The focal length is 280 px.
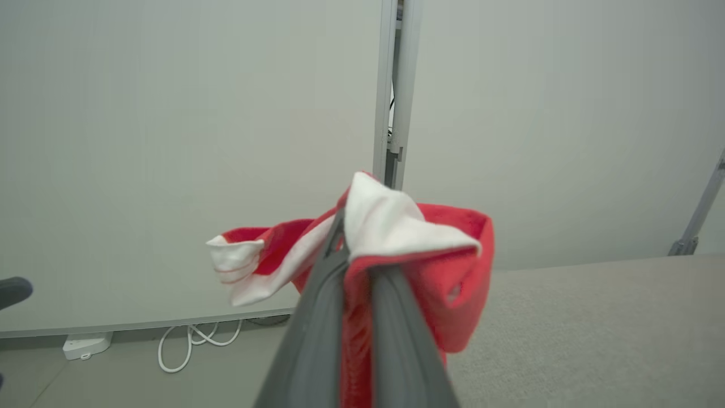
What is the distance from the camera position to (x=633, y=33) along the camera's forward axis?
2.050 feet

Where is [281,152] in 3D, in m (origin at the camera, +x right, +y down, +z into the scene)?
(-0.163, -0.102, 0.575)

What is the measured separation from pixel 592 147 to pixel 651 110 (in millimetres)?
203

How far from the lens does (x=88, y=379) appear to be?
0.589 metres

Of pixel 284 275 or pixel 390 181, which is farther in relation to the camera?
pixel 390 181

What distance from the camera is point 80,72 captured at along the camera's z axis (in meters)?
0.457

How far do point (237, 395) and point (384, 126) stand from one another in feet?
2.187

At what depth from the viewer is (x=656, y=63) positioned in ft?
2.183

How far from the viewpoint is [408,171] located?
0.650 meters

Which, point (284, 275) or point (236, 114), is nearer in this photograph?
point (284, 275)

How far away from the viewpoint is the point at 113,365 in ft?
2.062

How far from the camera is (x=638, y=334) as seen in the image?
11.87 inches

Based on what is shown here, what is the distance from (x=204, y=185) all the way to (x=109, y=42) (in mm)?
287

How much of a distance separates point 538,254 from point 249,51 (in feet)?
3.031

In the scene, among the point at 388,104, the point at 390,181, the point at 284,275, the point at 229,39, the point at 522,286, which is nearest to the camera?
the point at 284,275

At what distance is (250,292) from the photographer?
4.56 inches

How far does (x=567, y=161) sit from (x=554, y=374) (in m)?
0.646

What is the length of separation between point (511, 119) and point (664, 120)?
1.691 ft

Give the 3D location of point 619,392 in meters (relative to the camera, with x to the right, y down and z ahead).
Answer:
(0.241, 0.178, 0.240)

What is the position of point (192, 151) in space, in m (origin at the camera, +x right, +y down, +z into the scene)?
(-0.331, -0.097, 0.541)

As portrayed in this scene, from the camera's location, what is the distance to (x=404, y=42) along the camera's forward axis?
552mm

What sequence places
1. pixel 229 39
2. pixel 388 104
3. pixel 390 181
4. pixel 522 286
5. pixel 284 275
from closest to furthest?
pixel 284 275 → pixel 522 286 → pixel 229 39 → pixel 388 104 → pixel 390 181

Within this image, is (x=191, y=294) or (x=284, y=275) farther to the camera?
(x=191, y=294)
